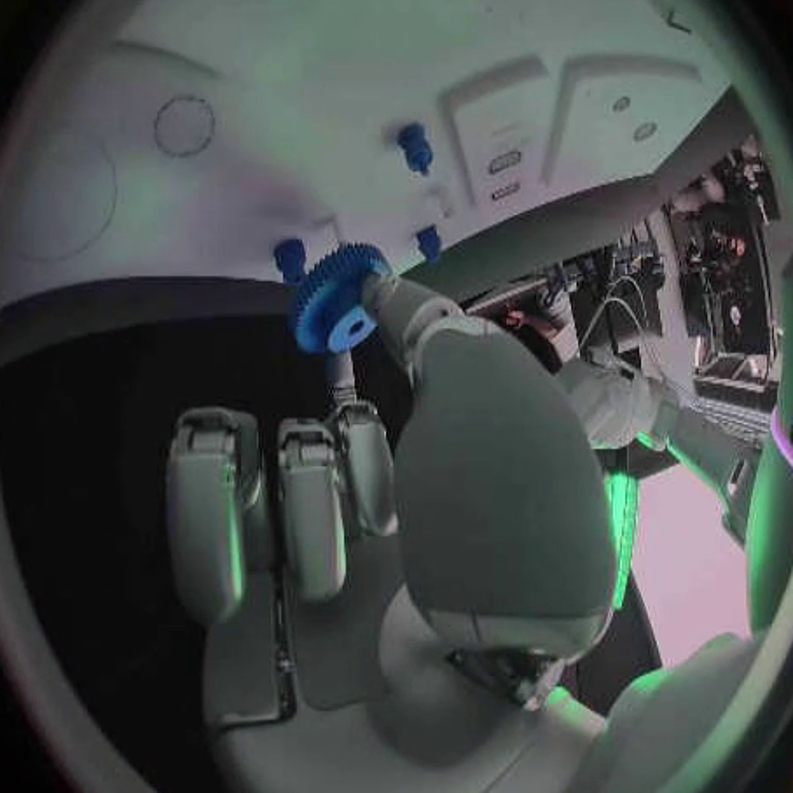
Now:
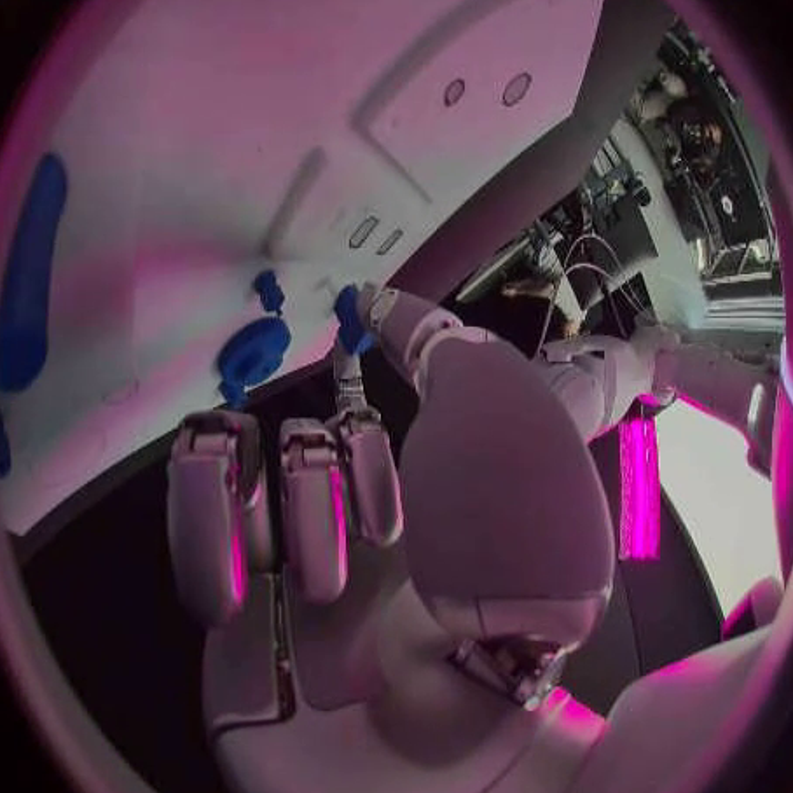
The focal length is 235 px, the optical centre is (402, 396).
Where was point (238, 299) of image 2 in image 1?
[382, 133]
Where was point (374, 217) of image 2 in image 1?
[516, 156]
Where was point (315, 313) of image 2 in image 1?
[403, 225]
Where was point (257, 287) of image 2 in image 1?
[408, 135]
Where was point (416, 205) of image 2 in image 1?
[537, 173]
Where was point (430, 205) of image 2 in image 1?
[541, 182]
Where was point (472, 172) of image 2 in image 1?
[579, 175]
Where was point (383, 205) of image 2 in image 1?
[527, 151]
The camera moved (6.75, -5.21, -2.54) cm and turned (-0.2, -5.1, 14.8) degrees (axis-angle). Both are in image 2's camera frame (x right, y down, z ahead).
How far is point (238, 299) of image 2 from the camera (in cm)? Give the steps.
In image 1: (382, 133)
Lens distortion: too large to triangulate
Depth ≈ 11.3 cm
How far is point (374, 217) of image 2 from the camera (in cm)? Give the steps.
In image 1: (516, 156)
Lens distortion: too large to triangulate
Depth ≈ 13.2 cm
